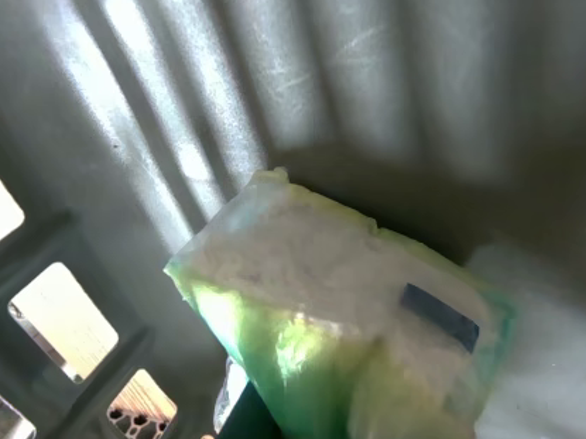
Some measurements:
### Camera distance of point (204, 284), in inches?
about 2.6 inches

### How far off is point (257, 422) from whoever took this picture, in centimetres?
about 6.5 centimetres

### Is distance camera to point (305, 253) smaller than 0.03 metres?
no

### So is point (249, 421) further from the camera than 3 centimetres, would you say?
yes

